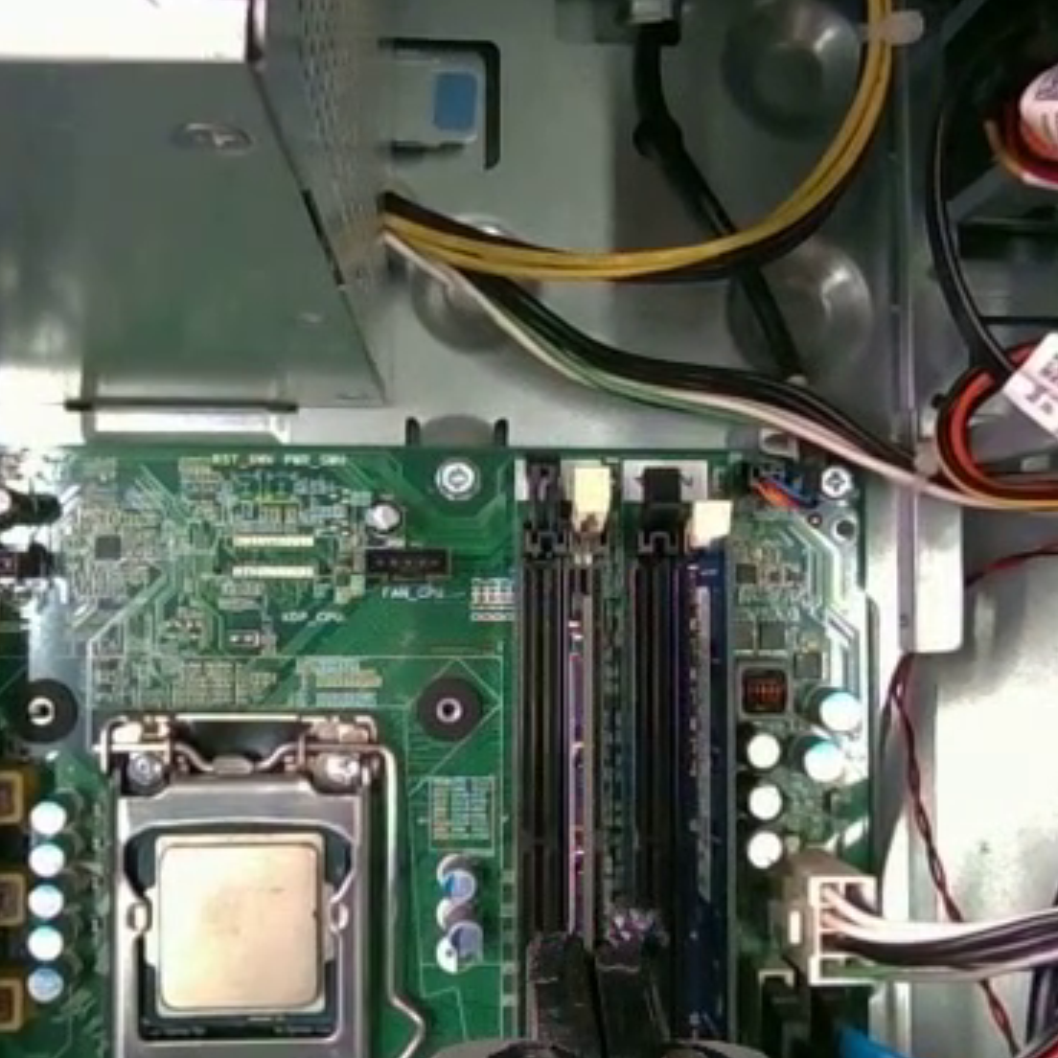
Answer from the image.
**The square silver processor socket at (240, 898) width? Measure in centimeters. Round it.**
3 centimeters.

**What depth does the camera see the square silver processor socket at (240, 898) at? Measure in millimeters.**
205 millimeters.

